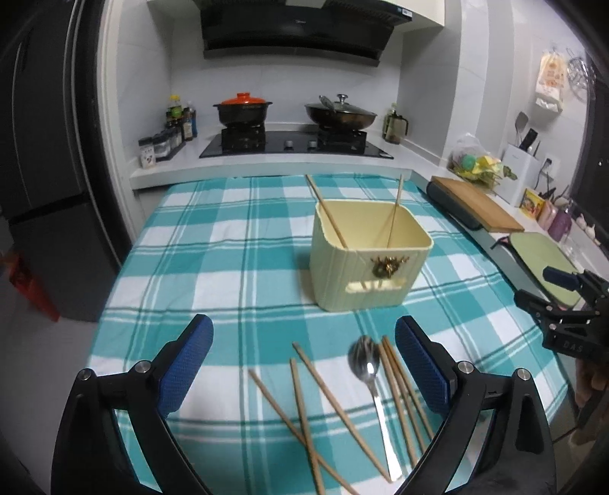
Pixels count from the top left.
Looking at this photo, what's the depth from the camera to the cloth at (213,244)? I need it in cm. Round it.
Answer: Approx. 46 cm
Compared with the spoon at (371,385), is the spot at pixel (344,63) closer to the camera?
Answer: Nope
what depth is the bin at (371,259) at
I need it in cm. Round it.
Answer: Approx. 28 cm
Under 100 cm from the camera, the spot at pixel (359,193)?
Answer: Yep
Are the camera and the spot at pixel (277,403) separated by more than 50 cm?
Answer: Nope
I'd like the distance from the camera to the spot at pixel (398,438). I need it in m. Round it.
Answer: Approx. 0.20 m
